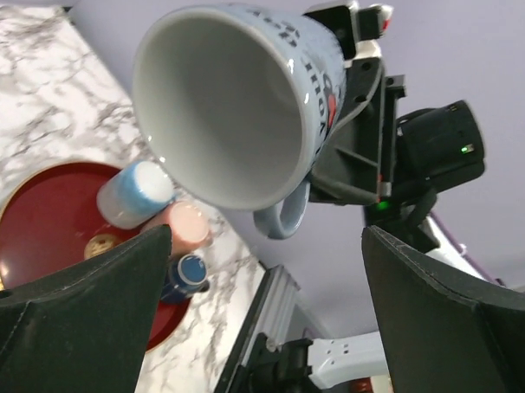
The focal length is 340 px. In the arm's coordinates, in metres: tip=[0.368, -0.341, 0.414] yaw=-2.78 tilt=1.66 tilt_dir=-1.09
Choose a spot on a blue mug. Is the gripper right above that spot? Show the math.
Blue mug: at (239, 86)
Spot straight below the gripper: (265, 232)
Error right in the image ≈ -0.044 m
Error up in the image ≈ 0.044 m
Image right, in the arm's axes = (cos(yaw), sin(yaw)) = (cos(-2.78), sin(-2.78)) = (-0.935, -0.354)
Image up, in the arm's axes = (-sin(yaw), cos(yaw)) = (0.354, -0.935)
Move = error right × image right + error up × image up = -0.044 × (-0.935, -0.354) + 0.044 × (0.354, -0.935) = (0.057, -0.026) m
New position = tip + move = (0.368, -0.341) + (0.057, -0.026) = (0.425, -0.367) m
Distance to move = √(0.057² + (-0.026)²) = 0.063 m
Lined up (within 0.02 m)? 0.063 ≥ 0.02, so no
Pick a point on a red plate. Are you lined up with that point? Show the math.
Red plate: at (53, 226)
Spot straight below the gripper: (265, 232)
Error right in the image ≈ -0.012 m
Error up in the image ≈ 0.212 m
Image right, in the arm's axes = (cos(yaw), sin(yaw)) = (cos(-2.78), sin(-2.78)) = (-0.935, -0.354)
Image up, in the arm's axes = (-sin(yaw), cos(yaw)) = (0.354, -0.935)
Move = error right × image right + error up × image up = -0.012 × (-0.935, -0.354) + 0.212 × (0.354, -0.935) = (0.086, -0.194) m
New position = tip + move = (0.368, -0.341) + (0.086, -0.194) = (0.454, -0.535) m
Distance to move = √(0.086² + (-0.194)²) = 0.212 m
Lined up (within 0.02 m)? 0.212 ≥ 0.02, so no
